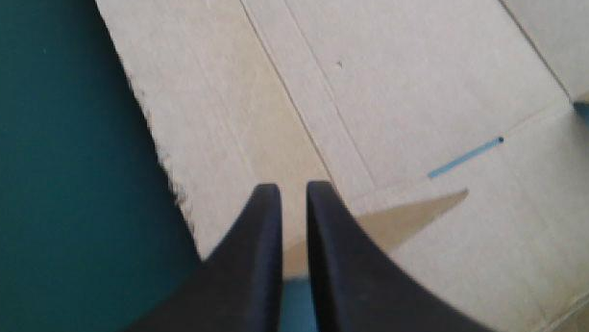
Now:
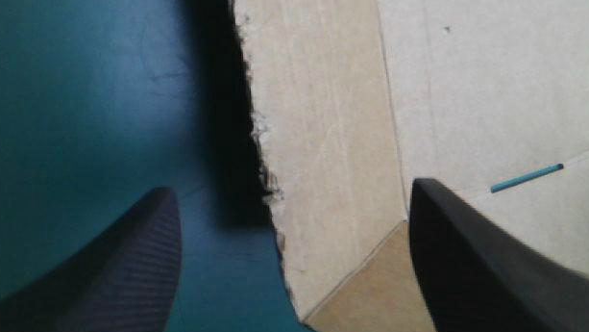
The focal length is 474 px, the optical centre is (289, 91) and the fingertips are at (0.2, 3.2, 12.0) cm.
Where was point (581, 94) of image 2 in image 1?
[495, 73]
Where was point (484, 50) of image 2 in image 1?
[378, 68]
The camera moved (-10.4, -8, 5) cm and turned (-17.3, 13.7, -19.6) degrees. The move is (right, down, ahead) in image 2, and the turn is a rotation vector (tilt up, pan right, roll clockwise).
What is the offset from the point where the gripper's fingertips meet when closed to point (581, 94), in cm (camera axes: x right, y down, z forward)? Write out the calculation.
In image 1: (495, 73)
Lens distortion: small
Corrected for the turn = (495, 73) rotated by (17.3, -13.7, 19.6) degrees = (395, -17)
Disparity in x = 395 − 581 = -186 px
Pixels from centre = 395 − 289 = 106 px
Depth = (focal length × move right − pixels from centre × move ahead) ÷ disparity = (474 × (-10.4) − 106 × 5) ÷ (-186) = (-4929.6 − 530) ÷ (-186) = -5459.6 ÷ (-186) = 29.4 cm
Right of the camera ≈ 17.9 cm
Down from the camera ≈ 0.2 cm
Offset = (right, down, depth) − fingertips = (17.9, 0.2, 29.4) − (0.2, 3.2, 12.0) = (17.7, -3.0, 17.4) cm
Between the fingers? no
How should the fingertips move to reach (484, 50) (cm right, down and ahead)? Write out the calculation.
In image 1: (378, 68)
Lens distortion: small
Corrected for the turn = (378, 68) rotated by (17.3, -13.7, 19.6) degrees = (294, -65)
Disparity in x = 294 − 484 = -190 px
Pixels from centre = 294 − 289 = 5 px
Depth = (focal length × move right − pixels from centre × move ahead) ÷ disparity = (474 × (-10.4) − 5 × 5) ÷ (-190) = (-4929.6 − 25) ÷ (-190) = -4954.6 ÷ (-190) = 26.1 cm
Right of the camera = (x − centre x) × depth ÷ focal length = (484 − 289) × 26.1 ÷ 474 = 10.7 cm
Down from the camera = (y − centre y) × depth ÷ focal length = (50 − 91) × 26.1 ÷ 474 = -2.3 cm
Offset = (right, down, depth) − fingertips = (10.7, -2.3, 26.1) − (0.2, 3.2, 12.0) = (10.5, -5.5, 14.1) cm
Between the fingers? no
